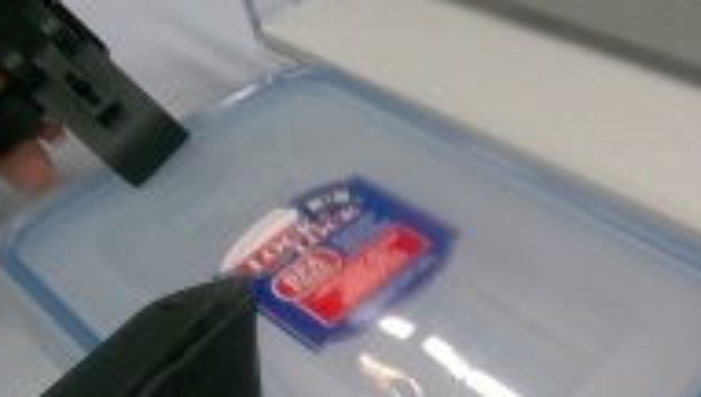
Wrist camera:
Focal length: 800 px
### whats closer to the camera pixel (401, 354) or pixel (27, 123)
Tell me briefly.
Pixel (401, 354).

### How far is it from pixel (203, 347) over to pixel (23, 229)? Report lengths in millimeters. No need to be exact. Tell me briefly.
Around 182 millimeters.

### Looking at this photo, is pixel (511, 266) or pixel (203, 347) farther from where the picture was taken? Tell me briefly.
Pixel (511, 266).

